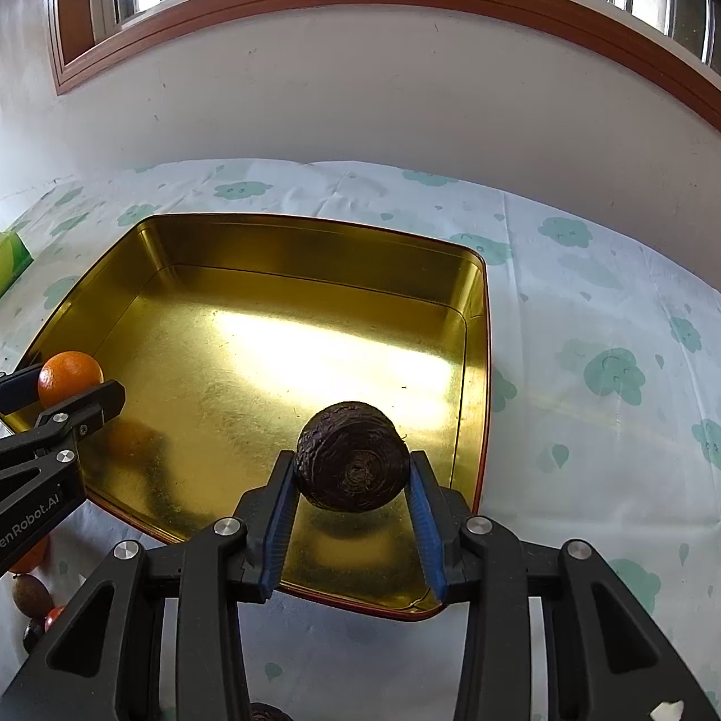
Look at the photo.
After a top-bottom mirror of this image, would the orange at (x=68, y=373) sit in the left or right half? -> Left
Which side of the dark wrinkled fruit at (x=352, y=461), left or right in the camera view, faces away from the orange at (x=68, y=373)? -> Right
